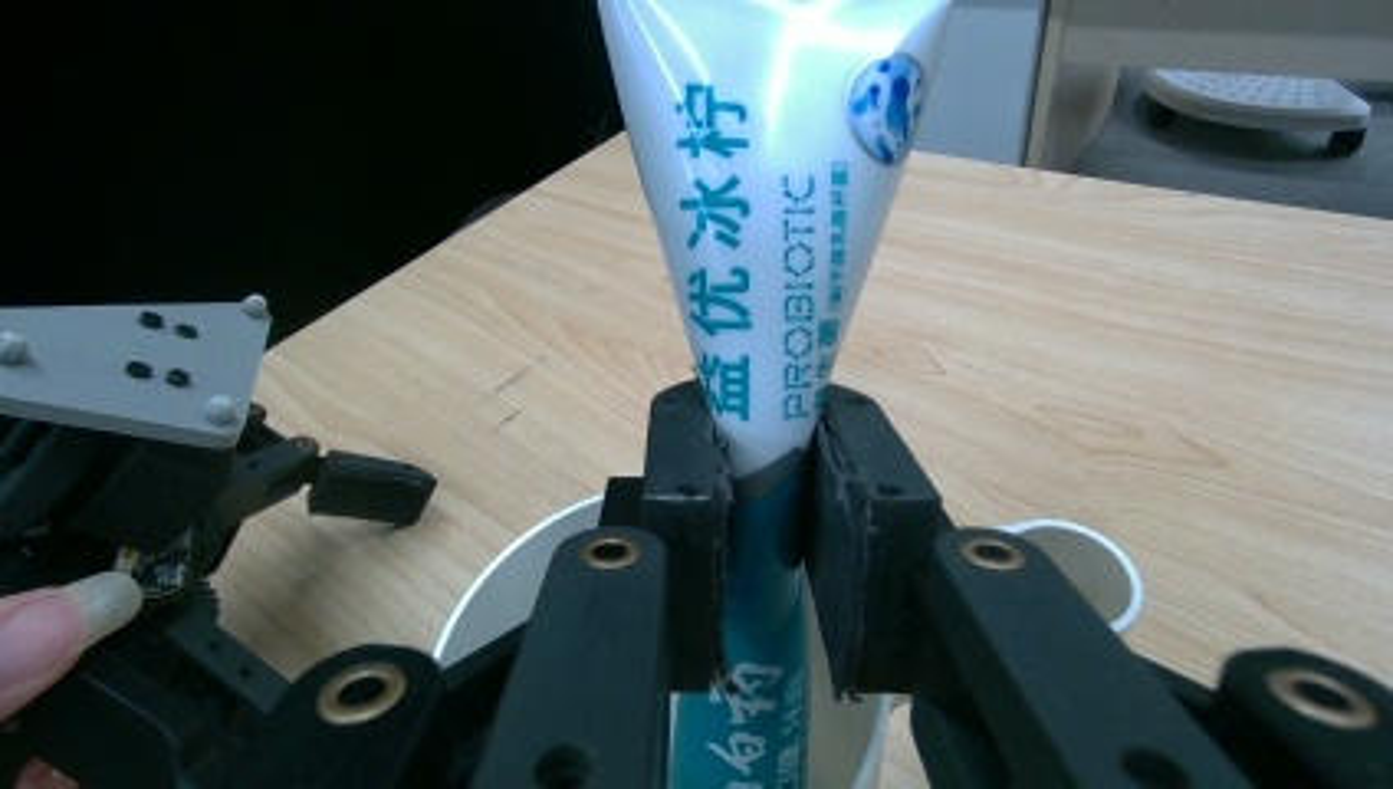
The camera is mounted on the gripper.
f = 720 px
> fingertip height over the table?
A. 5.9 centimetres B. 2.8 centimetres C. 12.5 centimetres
C.
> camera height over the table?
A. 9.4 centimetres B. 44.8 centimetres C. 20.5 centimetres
C.
